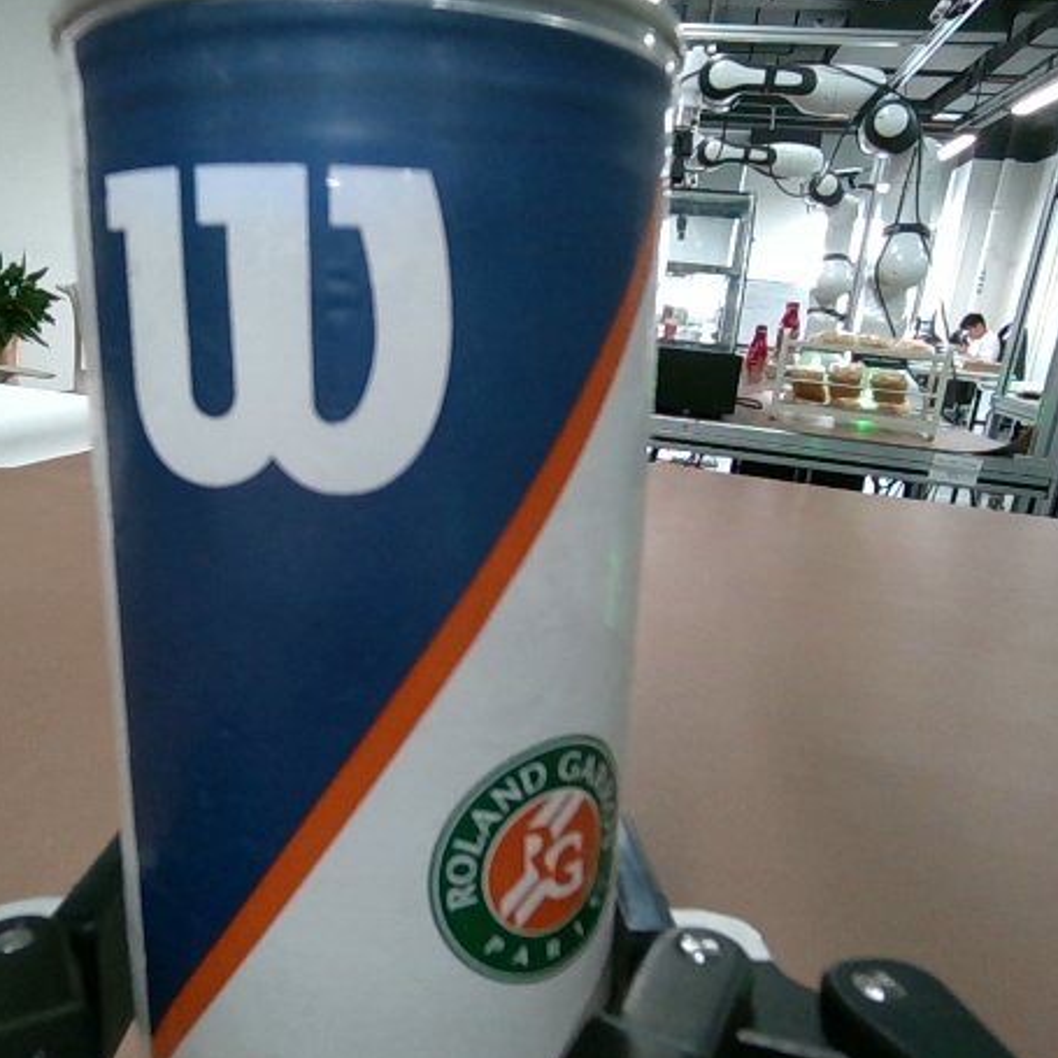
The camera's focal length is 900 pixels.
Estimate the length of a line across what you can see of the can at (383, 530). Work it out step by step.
True span ≈ 5.5 cm
Opposite edges: (105, 530), (638, 530)
Span in the image = 638 - 105 = 533 px
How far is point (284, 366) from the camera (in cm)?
7.8
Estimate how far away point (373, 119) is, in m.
0.073
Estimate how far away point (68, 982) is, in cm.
10.3
